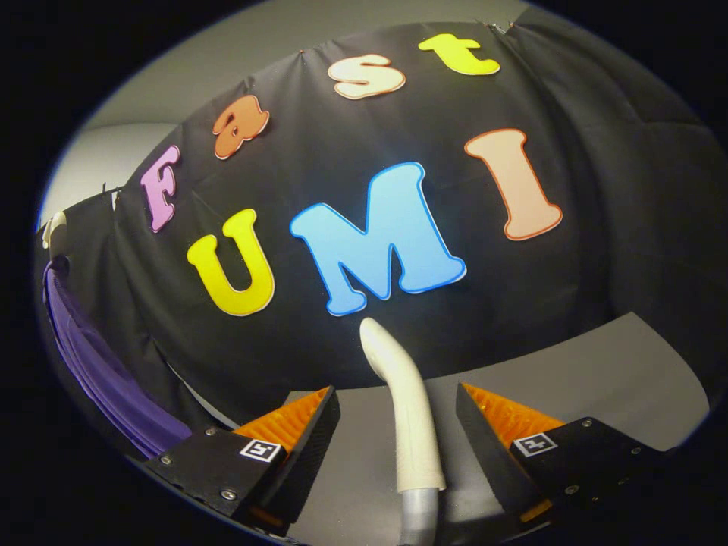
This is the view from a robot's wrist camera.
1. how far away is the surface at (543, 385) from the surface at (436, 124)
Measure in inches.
Estimated: 22.9 in.
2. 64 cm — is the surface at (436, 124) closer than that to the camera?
yes
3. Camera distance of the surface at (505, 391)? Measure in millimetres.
It's roughly 210 mm from the lens.
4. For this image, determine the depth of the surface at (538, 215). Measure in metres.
Close to 0.436 m.
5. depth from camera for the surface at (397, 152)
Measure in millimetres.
That's 484 mm.
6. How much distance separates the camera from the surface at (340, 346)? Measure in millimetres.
662 mm.
